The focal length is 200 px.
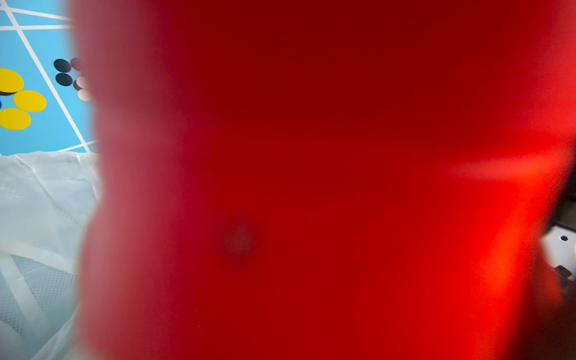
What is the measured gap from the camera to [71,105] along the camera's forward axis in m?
0.38

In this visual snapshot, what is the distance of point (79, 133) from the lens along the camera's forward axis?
1.317ft

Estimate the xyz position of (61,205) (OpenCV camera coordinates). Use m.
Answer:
(-0.248, 0.036, 0.211)

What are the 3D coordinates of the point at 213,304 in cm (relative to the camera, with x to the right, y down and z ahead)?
(-2.4, 3.7, 5.8)

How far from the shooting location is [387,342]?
0.206 feet

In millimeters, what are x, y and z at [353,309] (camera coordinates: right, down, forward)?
(15, 34, 52)

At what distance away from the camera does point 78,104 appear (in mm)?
386

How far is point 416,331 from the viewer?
55 mm

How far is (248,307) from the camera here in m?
0.05

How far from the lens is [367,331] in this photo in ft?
0.26

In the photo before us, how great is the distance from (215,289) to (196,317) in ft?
0.03

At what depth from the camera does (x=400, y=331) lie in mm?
62

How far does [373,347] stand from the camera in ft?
0.26
